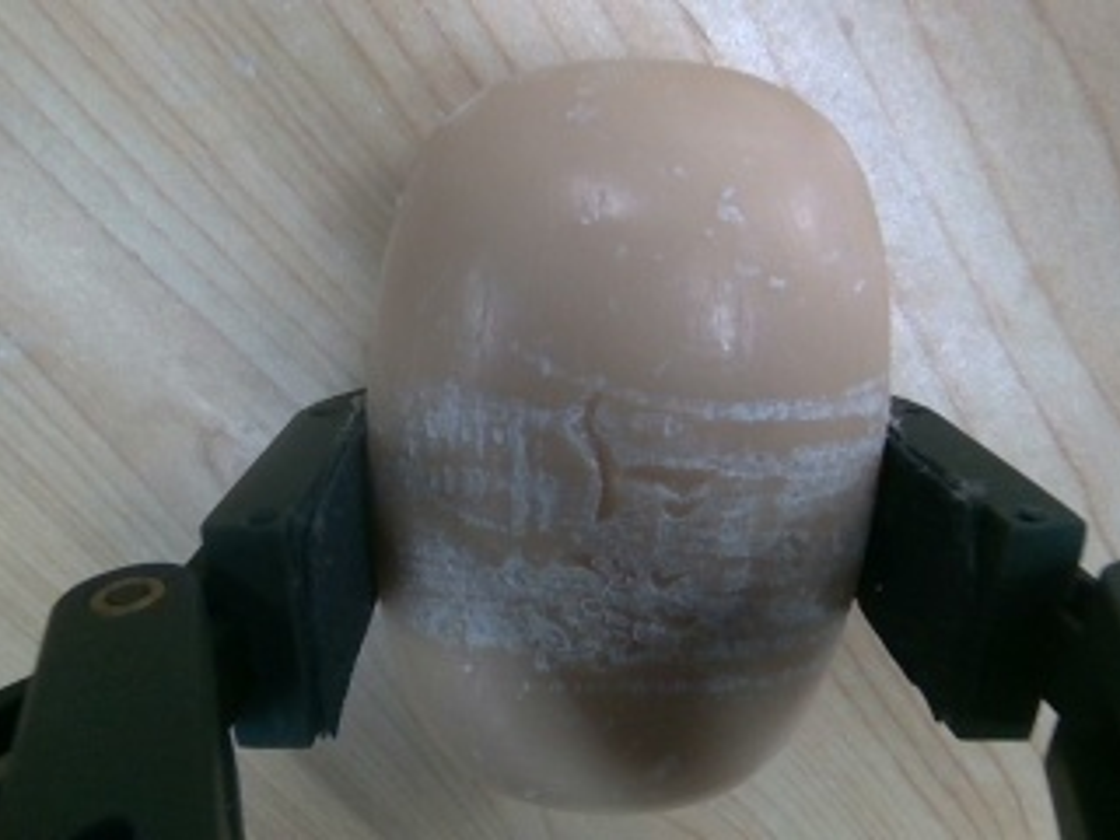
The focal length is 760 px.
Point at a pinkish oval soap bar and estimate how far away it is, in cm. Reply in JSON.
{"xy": [624, 411], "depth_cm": 6.2}
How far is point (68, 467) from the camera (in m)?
0.10
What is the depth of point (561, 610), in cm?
6.9
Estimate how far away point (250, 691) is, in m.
0.07
